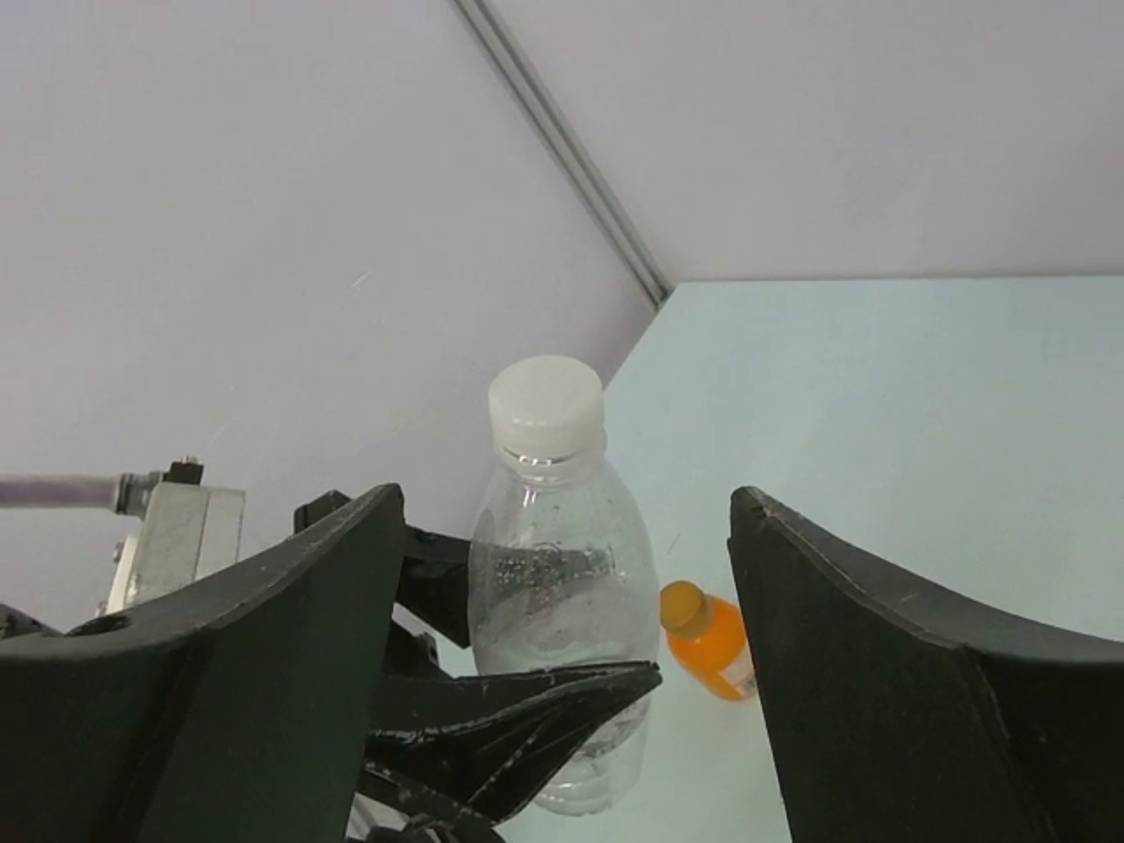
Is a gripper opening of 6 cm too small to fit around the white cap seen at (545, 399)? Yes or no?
no

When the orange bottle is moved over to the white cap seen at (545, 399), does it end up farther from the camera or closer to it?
closer

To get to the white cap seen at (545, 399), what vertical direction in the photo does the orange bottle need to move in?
up

